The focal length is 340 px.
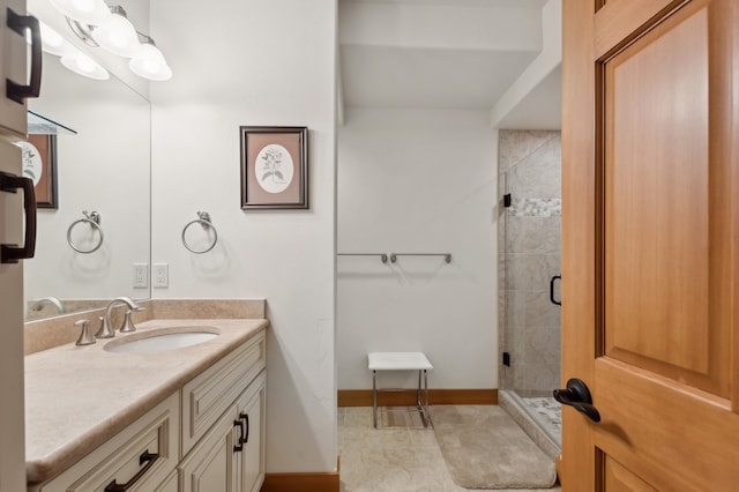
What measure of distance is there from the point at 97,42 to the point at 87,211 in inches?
26.7

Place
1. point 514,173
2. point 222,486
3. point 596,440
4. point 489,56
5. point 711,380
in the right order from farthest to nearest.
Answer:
point 514,173
point 489,56
point 222,486
point 596,440
point 711,380

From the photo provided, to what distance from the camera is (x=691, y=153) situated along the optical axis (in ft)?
1.84

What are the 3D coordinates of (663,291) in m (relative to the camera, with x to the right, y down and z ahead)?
(0.53, 0.08, 0.61)

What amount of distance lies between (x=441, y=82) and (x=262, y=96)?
4.25ft

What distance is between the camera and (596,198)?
75 cm

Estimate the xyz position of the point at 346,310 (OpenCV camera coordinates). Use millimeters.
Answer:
(-184, 523, 2750)

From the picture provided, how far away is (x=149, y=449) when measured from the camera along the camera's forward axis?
80 cm

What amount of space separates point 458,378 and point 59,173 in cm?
277

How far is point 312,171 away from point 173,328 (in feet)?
3.21

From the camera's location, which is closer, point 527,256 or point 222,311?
point 222,311

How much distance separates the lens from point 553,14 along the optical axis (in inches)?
74.4

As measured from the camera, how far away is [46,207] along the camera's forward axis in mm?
1186

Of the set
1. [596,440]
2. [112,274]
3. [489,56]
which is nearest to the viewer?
[596,440]

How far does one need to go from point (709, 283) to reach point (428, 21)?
2032 millimetres

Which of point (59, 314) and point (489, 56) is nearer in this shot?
point (59, 314)

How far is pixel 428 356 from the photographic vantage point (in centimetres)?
276

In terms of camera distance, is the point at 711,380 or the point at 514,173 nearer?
the point at 711,380

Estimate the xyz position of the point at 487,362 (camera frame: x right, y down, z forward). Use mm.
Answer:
(975, 956, 2777)

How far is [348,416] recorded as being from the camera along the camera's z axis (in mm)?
2561

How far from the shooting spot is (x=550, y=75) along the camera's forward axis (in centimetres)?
196

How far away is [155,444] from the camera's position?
0.82 m

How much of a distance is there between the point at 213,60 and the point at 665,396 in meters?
2.11
